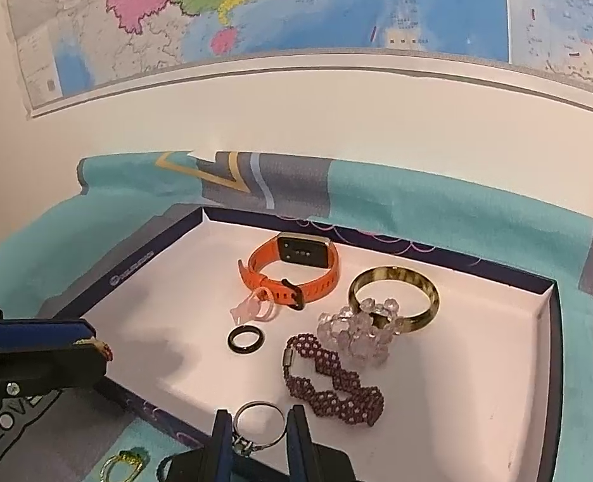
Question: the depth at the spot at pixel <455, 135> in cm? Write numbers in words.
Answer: Thirty-two centimetres.

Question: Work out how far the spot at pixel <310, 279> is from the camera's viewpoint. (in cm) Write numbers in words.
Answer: Twenty-eight centimetres.

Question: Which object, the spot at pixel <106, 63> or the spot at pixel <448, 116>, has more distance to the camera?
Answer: The spot at pixel <106, 63>.

